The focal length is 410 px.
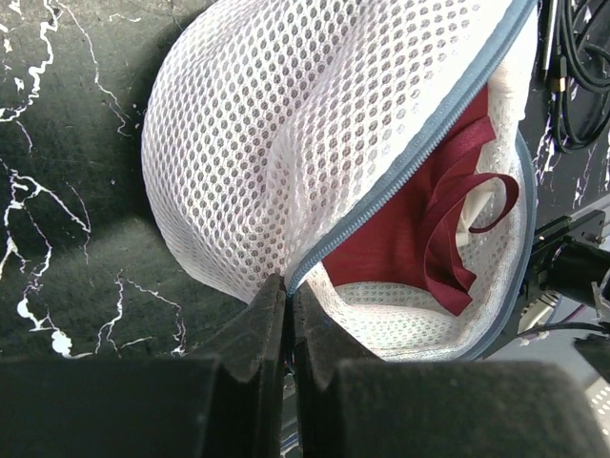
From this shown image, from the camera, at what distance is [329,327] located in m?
0.093

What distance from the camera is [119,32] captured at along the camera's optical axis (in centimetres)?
18.0

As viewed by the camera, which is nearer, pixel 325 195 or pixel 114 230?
pixel 325 195

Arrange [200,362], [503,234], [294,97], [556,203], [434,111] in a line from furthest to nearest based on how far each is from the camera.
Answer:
[556,203] → [503,234] → [294,97] → [434,111] → [200,362]

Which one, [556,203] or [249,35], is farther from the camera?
[556,203]

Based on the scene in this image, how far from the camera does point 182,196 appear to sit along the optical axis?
0.505 feet

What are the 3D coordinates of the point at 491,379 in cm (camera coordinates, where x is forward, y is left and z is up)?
(3.3, -1.5, -1.2)

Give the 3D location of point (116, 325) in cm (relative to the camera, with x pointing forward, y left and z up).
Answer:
(21.8, 10.2, -5.2)

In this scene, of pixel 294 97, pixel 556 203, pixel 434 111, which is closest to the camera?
pixel 434 111

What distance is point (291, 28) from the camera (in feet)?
0.459

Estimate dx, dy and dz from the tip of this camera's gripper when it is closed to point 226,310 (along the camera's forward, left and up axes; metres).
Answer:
(0.106, 0.043, -0.031)

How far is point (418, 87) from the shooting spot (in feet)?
0.373

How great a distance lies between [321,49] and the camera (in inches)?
5.42

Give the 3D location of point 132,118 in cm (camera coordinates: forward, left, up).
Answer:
(19.3, 8.1, 5.2)

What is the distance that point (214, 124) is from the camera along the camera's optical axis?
0.149 metres

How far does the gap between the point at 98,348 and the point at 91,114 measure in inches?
4.80

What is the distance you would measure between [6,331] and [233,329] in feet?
0.528

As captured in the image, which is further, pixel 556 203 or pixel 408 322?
pixel 556 203

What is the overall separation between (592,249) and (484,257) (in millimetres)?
316

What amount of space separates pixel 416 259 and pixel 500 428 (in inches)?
6.88

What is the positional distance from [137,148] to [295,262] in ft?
0.387

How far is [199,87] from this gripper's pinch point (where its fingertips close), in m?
0.079

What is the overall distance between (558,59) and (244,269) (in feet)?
1.145

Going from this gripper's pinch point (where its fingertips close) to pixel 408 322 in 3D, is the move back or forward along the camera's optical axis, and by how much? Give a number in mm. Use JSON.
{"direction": "forward", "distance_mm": 36}

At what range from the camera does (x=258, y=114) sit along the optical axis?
145mm

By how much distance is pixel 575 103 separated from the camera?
1.305ft

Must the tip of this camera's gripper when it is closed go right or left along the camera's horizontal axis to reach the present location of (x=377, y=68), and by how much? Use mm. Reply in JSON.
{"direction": "right", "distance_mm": 27}
